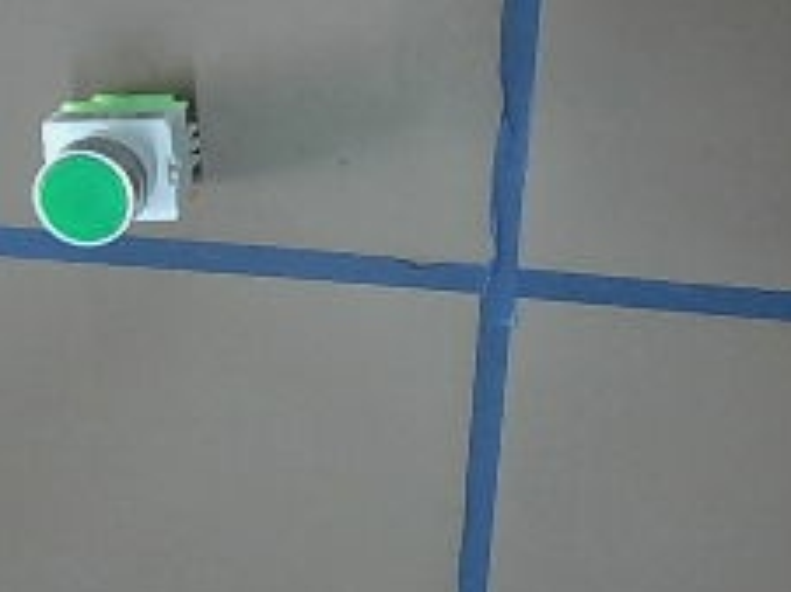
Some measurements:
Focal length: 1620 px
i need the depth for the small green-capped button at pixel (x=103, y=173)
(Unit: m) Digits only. 0.427
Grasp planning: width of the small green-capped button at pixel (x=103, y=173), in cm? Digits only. 2.7
